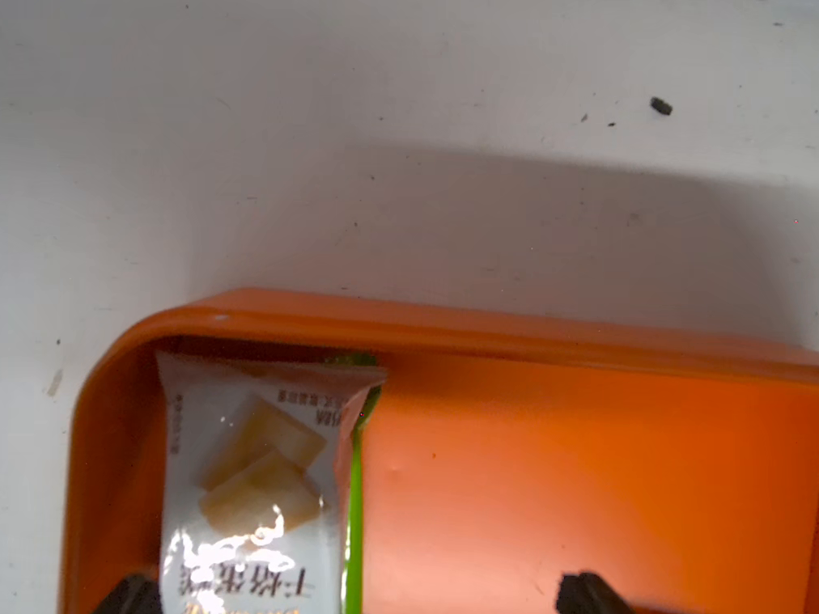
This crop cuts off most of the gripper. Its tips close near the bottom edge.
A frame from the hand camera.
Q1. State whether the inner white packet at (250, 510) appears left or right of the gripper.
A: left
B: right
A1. A

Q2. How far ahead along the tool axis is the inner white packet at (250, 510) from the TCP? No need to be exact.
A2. 3 centimeters

